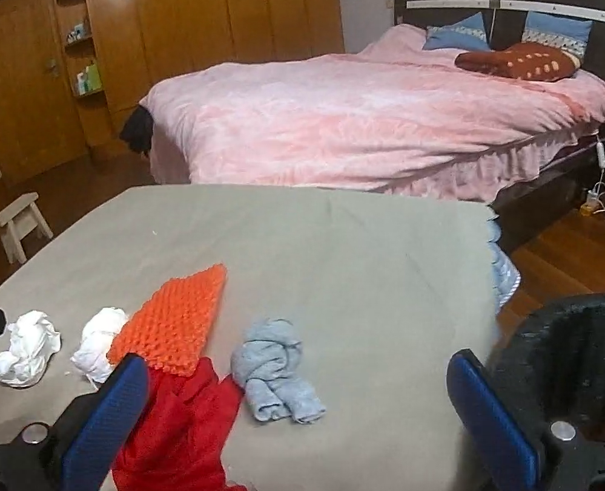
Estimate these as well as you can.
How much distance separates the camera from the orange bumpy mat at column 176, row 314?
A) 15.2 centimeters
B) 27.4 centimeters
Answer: B)
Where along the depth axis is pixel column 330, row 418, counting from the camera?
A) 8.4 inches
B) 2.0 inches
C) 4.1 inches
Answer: A)
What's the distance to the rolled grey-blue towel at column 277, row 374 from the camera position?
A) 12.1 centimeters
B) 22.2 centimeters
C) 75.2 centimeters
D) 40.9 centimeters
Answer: B)
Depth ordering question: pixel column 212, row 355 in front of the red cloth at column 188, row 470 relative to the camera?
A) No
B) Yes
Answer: A)
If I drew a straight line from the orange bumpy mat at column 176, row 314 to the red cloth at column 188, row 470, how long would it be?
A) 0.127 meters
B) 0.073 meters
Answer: A)
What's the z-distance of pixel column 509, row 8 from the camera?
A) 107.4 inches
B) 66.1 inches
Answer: B)
